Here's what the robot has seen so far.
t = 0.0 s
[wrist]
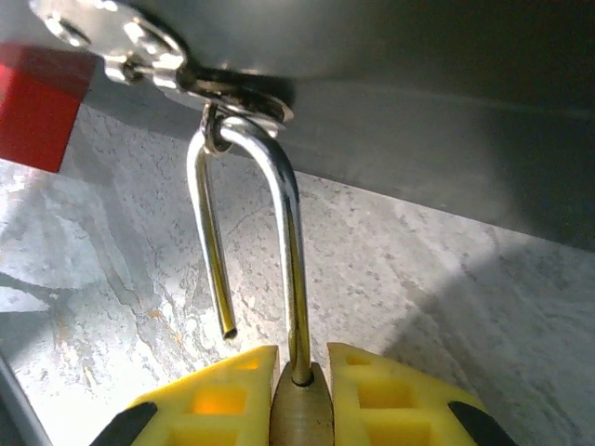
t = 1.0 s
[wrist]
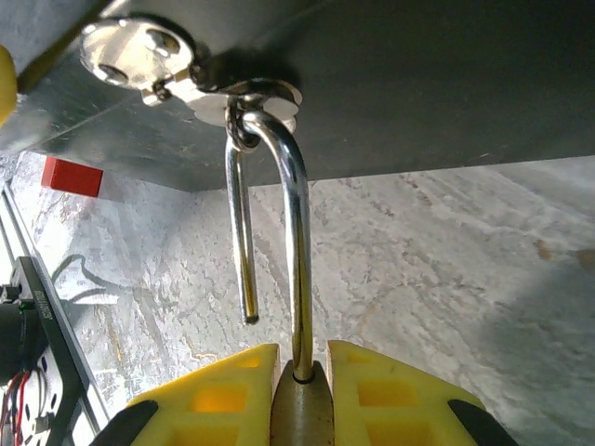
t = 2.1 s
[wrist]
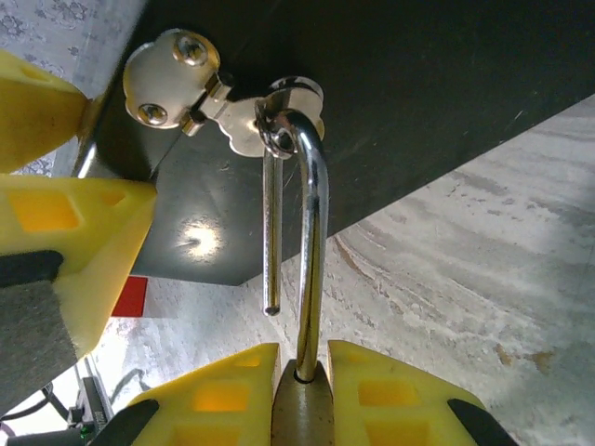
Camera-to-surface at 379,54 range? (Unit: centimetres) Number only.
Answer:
6.1
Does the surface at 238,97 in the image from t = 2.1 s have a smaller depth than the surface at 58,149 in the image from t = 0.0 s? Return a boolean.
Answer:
True
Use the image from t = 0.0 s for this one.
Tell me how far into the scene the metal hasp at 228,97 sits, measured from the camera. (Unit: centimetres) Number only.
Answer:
6.3
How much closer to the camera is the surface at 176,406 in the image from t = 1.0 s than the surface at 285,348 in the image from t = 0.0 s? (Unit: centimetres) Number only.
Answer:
4.6
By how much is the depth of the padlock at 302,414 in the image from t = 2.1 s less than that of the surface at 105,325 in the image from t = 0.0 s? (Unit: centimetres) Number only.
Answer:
7.8
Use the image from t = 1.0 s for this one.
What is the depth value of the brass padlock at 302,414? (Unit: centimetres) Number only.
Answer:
7.0
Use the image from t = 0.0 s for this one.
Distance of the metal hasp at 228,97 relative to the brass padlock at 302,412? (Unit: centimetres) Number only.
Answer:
6.1
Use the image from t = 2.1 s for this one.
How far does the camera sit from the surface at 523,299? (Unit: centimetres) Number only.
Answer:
8.2
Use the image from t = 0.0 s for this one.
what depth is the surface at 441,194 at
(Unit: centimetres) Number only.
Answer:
8.3
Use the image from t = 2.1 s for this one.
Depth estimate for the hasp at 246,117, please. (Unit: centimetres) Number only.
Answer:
6.7
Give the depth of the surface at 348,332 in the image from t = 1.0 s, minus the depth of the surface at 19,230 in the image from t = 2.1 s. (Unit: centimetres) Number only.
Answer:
5.0
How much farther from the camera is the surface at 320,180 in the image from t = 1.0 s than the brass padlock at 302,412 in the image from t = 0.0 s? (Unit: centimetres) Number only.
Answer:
5.6
